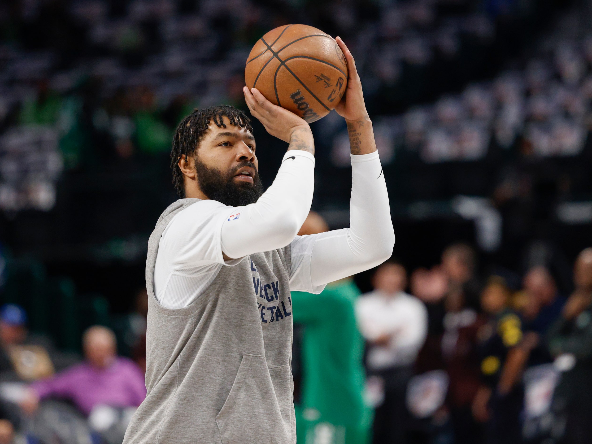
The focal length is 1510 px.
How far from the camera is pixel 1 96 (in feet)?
87.2

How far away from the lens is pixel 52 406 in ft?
44.2

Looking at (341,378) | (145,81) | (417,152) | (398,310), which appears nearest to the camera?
(341,378)

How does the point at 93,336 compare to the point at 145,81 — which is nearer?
the point at 93,336

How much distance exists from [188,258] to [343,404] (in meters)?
5.17

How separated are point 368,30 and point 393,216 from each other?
12.5 meters

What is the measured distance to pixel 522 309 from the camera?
13.9 m

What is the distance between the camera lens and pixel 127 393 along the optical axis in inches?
552

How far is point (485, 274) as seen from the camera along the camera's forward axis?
51.4 ft

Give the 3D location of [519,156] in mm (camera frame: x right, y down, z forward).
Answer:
(2510, -737, 16954)

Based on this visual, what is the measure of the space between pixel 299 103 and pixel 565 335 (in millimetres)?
7775

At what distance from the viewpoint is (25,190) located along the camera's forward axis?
19.3 meters

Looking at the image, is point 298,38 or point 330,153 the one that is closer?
point 298,38

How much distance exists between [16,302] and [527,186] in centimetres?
584

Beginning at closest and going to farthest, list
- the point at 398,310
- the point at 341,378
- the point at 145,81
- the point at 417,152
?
the point at 341,378 < the point at 398,310 < the point at 417,152 < the point at 145,81

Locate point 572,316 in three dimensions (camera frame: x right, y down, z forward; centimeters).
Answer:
(222, 76, 1213)

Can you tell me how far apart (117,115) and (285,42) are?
16.3 metres

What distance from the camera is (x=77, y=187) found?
18.2m

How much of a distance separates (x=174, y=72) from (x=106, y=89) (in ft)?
5.99

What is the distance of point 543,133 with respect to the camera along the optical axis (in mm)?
19239

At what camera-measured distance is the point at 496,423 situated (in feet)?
43.9

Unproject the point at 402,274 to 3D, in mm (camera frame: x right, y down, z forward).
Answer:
(1049, 515, 14835)

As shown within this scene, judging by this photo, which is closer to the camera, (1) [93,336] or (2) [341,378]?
(2) [341,378]
